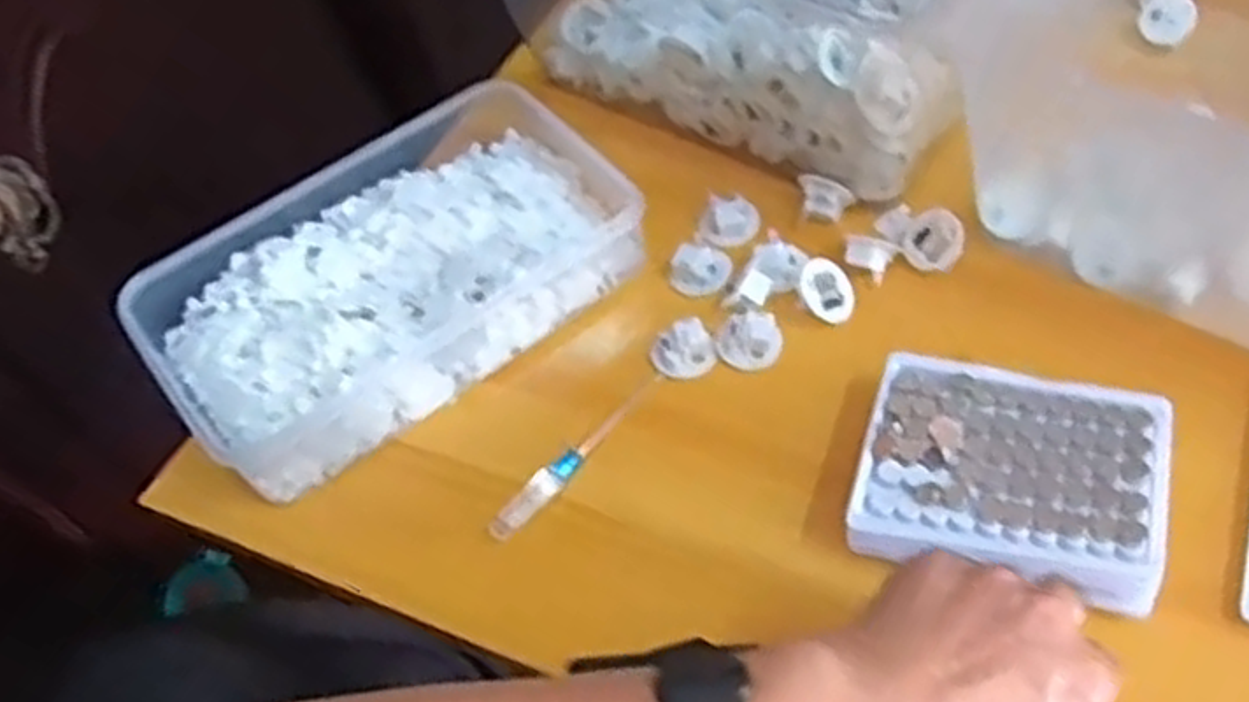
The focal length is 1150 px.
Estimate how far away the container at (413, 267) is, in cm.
61.2
